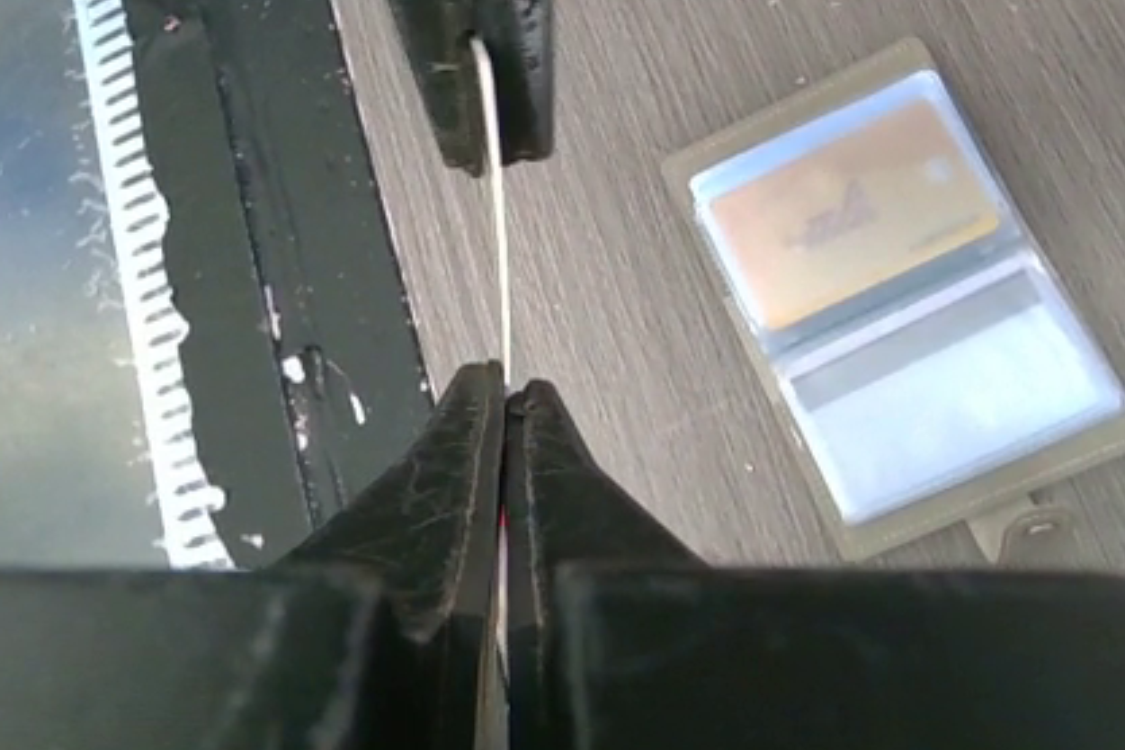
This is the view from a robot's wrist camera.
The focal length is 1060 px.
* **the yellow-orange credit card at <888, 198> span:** 8.8 centimetres.
